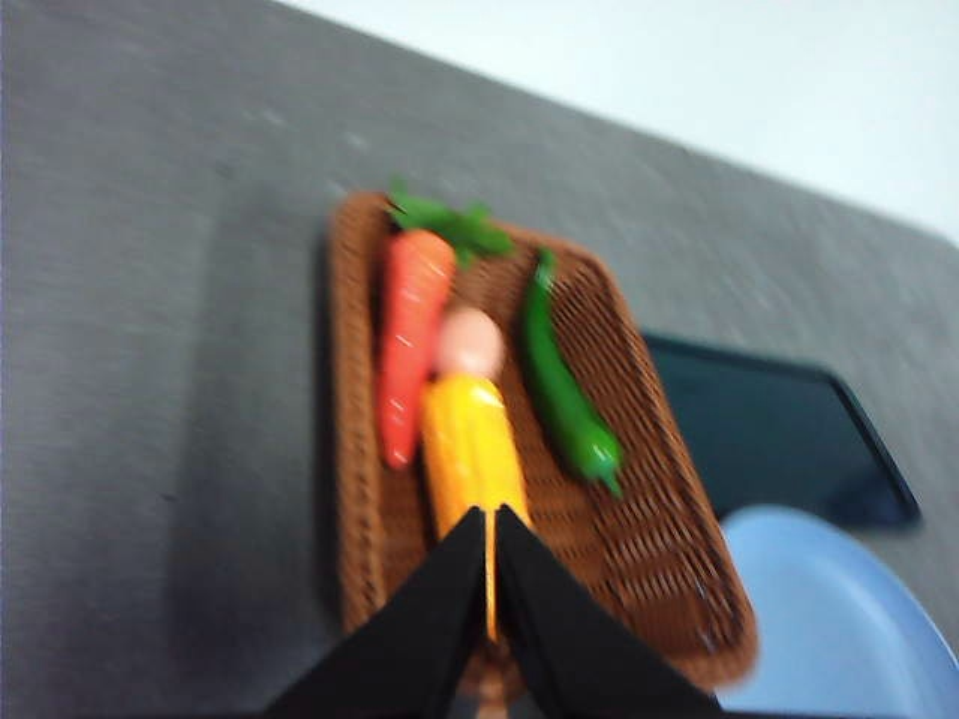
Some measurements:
To grasp the carrot seen at column 409, row 342, the jaws have to slide left.
To grasp the basket seen at column 661, row 557, the jaws have to slide right.
To grasp the corn seen at column 469, row 453, the jaws have to slide left.
In gripper coordinates, the vertical delta from the gripper's pointing axis to the basket seen at column 661, row 557 is 6.1 in down.
The z-distance from the camera to the basket seen at column 661, row 557 is 14.2 in.
Ignoring sideways offset, the corn seen at column 469, row 453 is ahead of the fingertips along the gripper's pointing direction by 7.3 in.
